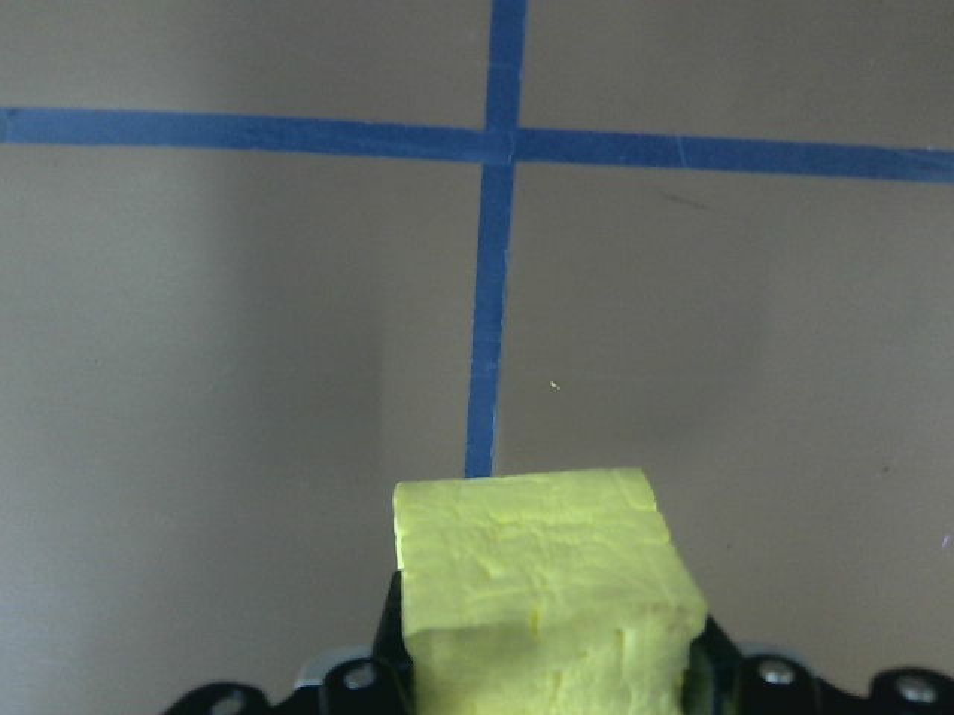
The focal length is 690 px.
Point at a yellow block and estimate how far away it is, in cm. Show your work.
Pixel: (555, 602)
Edge pixels: (403, 606), (696, 588)
Size in pixels = √((696 - 403)² + (606 - 588)²) = 294 px
Physical size ≈ 5.7 cm
Distance = focal length × physical size / size in pixels = 690 × 5.7 / 294 = 13.4 cm
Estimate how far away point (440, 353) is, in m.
0.231
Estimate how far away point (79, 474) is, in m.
0.240
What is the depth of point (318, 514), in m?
0.250
